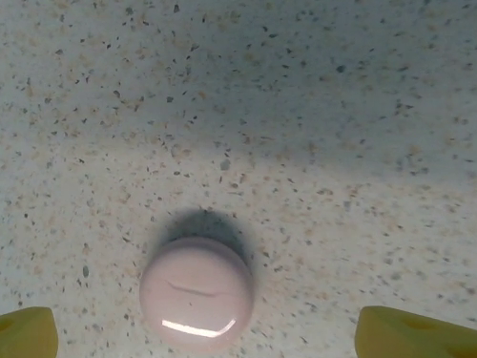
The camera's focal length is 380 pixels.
> Side offset from my fingertips to the pink round charging case @ (195, 290)? (Unit: cm) Count left as positive.
0.4
> gripper pushed 11 cm where it points... still short of the pink round charging case @ (195, 290)?
No.
